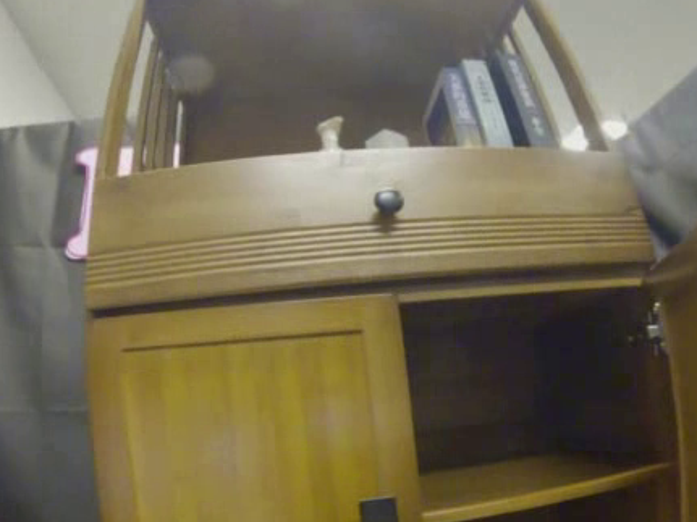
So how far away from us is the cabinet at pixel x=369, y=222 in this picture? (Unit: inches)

approx. 20 in

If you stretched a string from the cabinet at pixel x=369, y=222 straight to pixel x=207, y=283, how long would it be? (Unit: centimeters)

approx. 17 cm

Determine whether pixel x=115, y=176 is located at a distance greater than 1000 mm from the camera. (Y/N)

N

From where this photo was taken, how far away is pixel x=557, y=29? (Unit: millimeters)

approx. 719 mm

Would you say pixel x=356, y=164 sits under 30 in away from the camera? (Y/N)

Y

